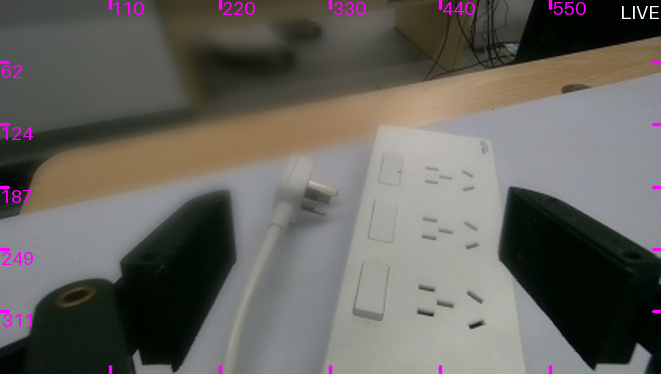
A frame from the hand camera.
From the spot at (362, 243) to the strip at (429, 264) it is 0.04 m.
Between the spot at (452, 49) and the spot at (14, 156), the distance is 1.77 m.
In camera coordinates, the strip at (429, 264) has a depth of 0.18 m.
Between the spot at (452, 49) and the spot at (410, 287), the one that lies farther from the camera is the spot at (452, 49).
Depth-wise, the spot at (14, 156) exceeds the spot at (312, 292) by 0.97 m.
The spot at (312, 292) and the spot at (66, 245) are 0.16 m apart.
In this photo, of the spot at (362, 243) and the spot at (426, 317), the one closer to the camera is the spot at (426, 317).
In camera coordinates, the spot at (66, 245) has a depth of 0.21 m.
